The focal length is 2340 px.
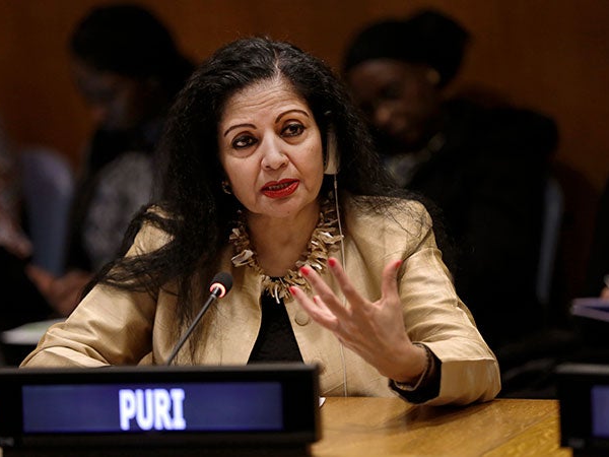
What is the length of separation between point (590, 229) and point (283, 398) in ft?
19.8

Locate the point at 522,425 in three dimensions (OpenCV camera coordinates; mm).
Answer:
(405, 365, 4356)

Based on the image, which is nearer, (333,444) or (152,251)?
(333,444)

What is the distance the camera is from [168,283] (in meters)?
5.25

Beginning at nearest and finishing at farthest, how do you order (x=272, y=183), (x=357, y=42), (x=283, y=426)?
(x=283, y=426) → (x=272, y=183) → (x=357, y=42)

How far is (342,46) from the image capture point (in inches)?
418

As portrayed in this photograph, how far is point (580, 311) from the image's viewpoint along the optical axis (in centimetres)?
576

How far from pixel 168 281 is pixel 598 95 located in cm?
468

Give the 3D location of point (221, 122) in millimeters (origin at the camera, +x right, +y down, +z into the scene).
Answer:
(-186, -239, 5277)

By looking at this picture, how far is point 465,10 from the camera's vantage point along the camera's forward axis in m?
10.0

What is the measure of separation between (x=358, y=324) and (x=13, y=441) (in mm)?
656

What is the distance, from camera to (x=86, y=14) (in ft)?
34.8

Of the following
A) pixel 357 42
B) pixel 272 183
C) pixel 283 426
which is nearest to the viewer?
pixel 283 426

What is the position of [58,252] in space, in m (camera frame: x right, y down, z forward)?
(-1.13, 0.11, 10.78)

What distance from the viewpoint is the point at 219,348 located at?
5.11 metres

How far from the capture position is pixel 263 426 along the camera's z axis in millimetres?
3756

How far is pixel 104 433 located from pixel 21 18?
325 inches

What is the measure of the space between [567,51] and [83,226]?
215cm

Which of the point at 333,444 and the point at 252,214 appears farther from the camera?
the point at 252,214

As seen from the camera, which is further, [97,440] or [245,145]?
[245,145]

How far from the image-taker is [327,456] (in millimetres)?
3942

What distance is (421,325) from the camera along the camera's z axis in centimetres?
485

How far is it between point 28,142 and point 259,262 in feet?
22.5
